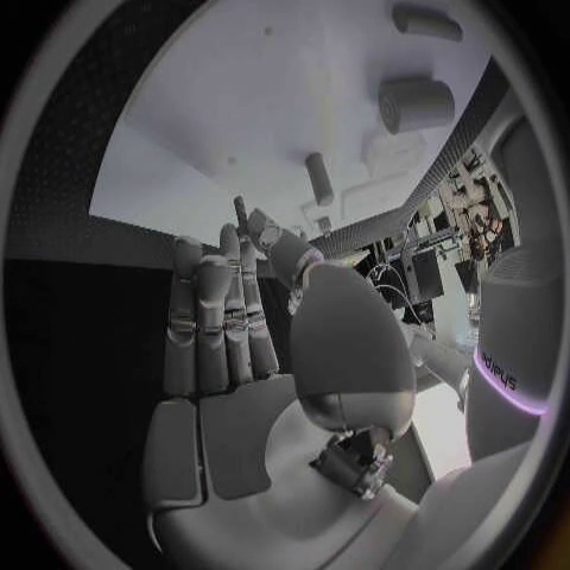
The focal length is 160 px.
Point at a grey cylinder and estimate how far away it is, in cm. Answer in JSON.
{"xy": [323, 192], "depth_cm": 12.1}
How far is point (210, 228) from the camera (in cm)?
20.7
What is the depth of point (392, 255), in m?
1.01
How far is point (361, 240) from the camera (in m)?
0.54
